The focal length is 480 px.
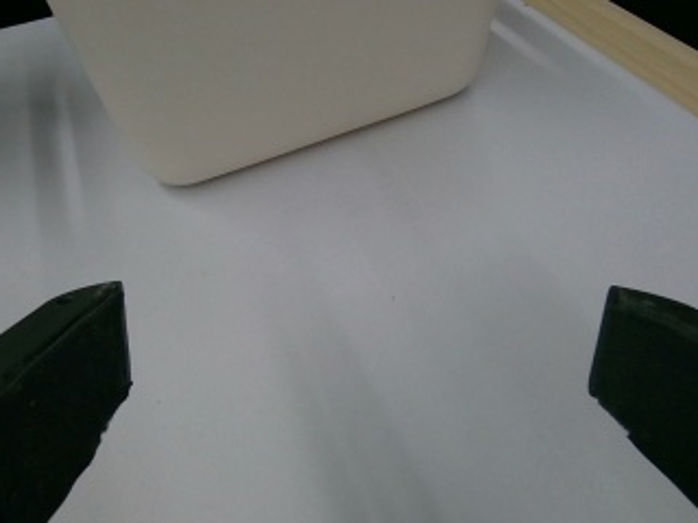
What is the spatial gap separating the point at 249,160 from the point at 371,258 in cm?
10.1

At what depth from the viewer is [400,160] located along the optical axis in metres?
0.31

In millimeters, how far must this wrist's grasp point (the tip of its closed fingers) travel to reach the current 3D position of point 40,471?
71

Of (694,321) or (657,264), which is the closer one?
(694,321)

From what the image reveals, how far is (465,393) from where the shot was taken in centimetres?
21.8

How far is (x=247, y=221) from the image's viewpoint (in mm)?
281

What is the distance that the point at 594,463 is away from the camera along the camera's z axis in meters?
0.20

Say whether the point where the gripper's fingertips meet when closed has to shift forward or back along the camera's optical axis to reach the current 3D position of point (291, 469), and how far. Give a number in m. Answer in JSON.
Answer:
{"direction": "forward", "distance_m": 0.086}

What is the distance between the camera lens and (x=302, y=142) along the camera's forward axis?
30.1 centimetres

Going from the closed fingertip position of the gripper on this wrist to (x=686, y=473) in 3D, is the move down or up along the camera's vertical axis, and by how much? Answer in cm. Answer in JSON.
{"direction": "down", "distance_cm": 2.4}

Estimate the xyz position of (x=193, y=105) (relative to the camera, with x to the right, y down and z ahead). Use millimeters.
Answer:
(-83, -83, 245)

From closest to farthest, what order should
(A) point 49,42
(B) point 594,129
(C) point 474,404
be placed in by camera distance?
(C) point 474,404
(B) point 594,129
(A) point 49,42

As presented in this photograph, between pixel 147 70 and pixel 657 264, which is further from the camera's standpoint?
pixel 657 264

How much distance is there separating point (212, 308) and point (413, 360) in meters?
0.11

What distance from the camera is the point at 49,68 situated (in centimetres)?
38.2

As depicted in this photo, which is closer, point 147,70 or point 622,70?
point 147,70

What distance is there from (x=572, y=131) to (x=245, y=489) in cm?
28.9

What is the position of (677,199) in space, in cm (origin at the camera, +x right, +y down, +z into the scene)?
(18.6, -3.5, 28.4)

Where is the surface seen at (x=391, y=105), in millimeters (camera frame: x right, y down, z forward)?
(27, -102, 313)

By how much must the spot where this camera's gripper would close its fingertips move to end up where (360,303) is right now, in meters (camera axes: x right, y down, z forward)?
(0.006, 0.015, 0.134)

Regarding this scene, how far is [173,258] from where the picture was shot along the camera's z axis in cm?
26.6

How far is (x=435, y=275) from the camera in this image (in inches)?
10.11

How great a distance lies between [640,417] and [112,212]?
0.29 m

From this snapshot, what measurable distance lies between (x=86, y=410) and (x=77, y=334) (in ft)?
0.04

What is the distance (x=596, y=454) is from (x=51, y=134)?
388 millimetres

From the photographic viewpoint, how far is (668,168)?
0.30m

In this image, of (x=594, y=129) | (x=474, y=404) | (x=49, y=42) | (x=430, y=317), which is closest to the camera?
(x=474, y=404)
